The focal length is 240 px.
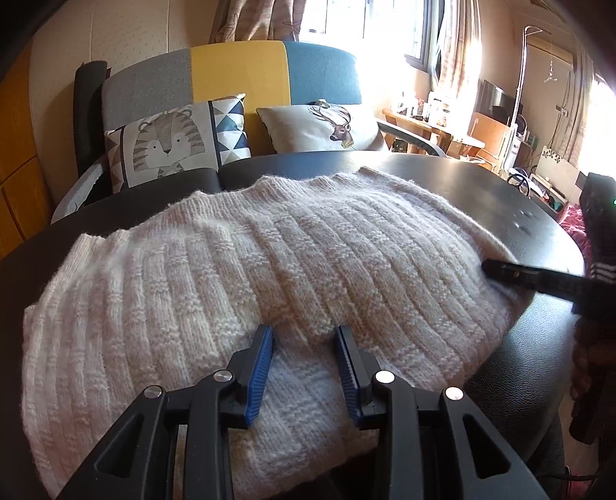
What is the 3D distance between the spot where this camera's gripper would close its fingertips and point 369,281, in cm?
4.7

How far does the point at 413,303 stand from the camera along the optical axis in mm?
127

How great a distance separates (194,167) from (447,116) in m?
1.462

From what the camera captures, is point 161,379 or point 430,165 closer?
point 161,379

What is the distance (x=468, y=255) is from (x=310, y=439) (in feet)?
0.610

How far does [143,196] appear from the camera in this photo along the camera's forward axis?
29.9cm

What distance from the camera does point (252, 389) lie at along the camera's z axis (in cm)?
7.3

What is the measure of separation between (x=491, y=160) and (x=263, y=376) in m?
2.451

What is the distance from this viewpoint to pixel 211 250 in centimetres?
14.5

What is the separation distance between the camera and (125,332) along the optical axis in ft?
0.325

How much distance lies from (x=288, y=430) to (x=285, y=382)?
0.023 metres

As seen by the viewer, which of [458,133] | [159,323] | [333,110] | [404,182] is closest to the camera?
[159,323]

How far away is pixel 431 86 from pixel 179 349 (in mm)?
1995

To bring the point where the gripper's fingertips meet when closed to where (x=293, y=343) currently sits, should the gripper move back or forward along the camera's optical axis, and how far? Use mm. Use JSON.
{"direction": "back", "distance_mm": 21}

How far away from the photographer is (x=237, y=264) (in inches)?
5.37

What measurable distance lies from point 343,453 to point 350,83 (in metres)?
1.205

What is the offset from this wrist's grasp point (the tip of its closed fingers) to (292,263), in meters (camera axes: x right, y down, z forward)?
(-0.006, -0.038, 0.007)

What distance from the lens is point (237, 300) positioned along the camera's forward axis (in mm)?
119

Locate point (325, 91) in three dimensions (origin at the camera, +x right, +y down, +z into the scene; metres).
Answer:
(0.095, -0.759, 0.800)

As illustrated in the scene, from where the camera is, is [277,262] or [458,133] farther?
[458,133]

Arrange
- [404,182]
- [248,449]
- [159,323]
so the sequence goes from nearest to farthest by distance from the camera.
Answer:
1. [248,449]
2. [159,323]
3. [404,182]

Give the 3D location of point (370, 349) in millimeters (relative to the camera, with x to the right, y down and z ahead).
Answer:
(33, 40, 110)

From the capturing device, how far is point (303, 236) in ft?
0.511

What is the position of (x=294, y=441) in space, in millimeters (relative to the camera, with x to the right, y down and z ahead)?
(-4, 72, 79)

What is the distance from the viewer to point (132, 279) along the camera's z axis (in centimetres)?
12.4

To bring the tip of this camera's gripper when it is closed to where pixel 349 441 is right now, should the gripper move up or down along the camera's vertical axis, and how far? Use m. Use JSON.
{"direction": "down", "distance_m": 0.042}

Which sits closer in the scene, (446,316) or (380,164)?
(446,316)
